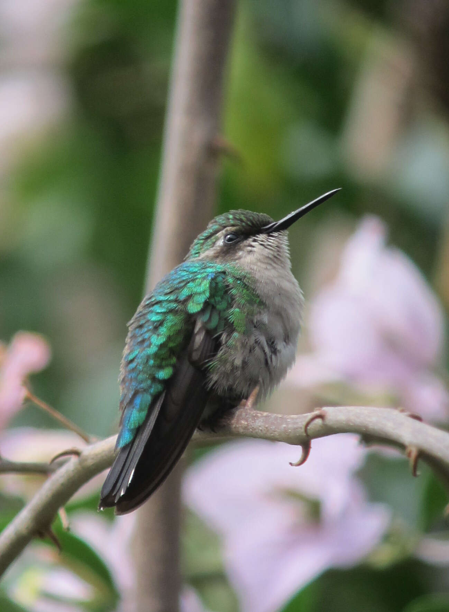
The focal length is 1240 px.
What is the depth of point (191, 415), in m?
0.237
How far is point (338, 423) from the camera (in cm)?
19.1
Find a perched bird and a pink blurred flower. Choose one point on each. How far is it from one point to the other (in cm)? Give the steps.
Perched bird: at (204, 345), depth ≈ 25.6 cm
Pink blurred flower: at (376, 327), depth ≈ 29.5 cm
Difference across the image ≈ 4.0 cm
Depth difference = 29.5 - 25.6 = 3.9 cm
Distance = √(difference across the image² + depth difference²) = √(4.0² + 3.9²) = 5.6 cm
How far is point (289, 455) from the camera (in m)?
0.284
